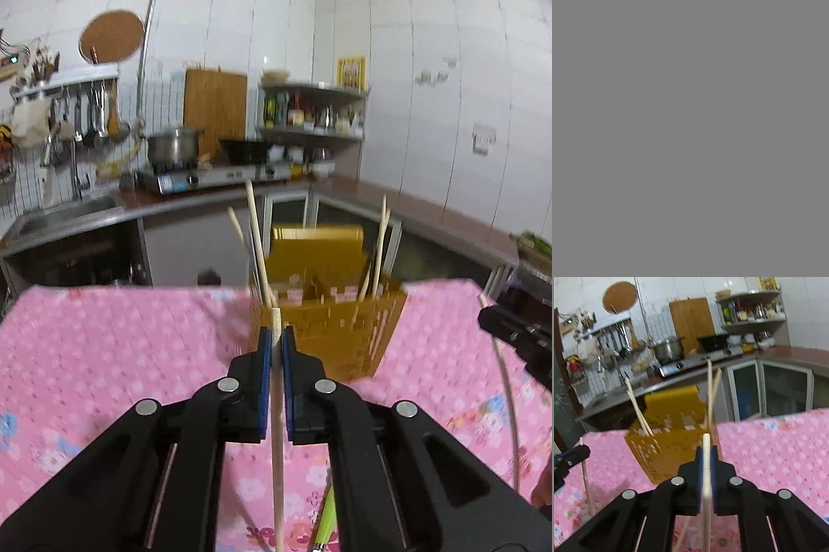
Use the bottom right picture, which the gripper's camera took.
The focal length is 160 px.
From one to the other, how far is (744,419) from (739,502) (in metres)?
1.442

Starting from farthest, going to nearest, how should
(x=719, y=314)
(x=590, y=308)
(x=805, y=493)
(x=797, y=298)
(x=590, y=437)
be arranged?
(x=719, y=314), (x=590, y=308), (x=797, y=298), (x=590, y=437), (x=805, y=493)

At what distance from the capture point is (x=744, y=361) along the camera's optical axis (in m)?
1.194

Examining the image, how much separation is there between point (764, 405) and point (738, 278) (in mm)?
1643

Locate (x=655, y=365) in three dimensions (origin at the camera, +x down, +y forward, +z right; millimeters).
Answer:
(-446, 1397, -342)

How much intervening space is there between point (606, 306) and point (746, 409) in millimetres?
1728

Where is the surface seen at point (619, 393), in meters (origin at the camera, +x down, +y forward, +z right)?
(-0.154, 1.139, -0.561)

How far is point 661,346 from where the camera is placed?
1.141 m

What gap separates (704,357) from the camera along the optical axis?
45.31 inches

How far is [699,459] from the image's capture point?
10.3 centimetres

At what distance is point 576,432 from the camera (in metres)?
1.462

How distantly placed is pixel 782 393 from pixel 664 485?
4.291 feet

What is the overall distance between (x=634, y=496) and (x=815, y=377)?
1.081 metres

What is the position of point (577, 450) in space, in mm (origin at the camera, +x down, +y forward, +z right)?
(46, 159, -146)

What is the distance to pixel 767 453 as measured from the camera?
302 millimetres

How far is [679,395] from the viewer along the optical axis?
0.283 m

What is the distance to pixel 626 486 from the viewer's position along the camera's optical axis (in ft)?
1.031

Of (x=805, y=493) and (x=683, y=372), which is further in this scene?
(x=683, y=372)

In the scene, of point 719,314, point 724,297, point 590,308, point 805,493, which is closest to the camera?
point 805,493

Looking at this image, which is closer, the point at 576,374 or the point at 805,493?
the point at 805,493

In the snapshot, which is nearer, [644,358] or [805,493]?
[805,493]

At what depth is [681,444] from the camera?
0.239m

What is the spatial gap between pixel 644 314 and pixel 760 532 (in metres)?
1.699
